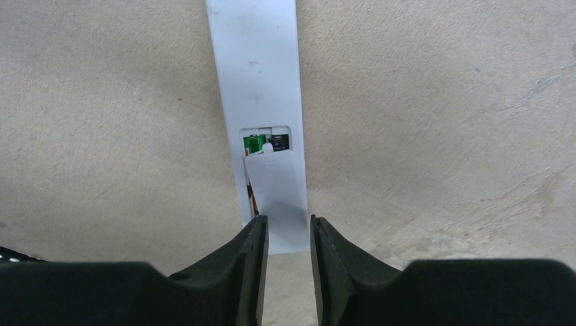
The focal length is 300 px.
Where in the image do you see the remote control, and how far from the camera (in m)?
(254, 75), 0.122 m

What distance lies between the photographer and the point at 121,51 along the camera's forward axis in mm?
139

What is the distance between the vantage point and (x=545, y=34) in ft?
0.46

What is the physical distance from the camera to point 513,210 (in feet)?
0.60

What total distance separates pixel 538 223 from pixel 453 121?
3.89 inches

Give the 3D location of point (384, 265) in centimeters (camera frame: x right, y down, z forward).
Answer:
(2.6, 2.8, 8.4)

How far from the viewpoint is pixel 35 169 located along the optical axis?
164mm

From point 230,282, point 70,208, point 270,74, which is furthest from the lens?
point 70,208

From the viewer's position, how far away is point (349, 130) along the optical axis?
158mm

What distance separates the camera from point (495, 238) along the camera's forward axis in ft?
0.63

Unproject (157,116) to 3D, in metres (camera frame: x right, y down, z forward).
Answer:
(-0.070, -0.026, 0.153)

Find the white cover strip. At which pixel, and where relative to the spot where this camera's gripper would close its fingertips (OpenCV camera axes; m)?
(276,187), offset (-0.006, -0.017, -0.006)

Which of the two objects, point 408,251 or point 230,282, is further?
point 408,251

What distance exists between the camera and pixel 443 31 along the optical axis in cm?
13.8

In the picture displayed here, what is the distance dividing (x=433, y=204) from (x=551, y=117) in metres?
0.08

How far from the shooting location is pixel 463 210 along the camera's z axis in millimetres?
181

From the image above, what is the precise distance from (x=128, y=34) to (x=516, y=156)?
0.21m

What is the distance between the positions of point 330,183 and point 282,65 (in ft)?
0.25

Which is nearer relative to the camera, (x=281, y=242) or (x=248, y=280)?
(x=248, y=280)
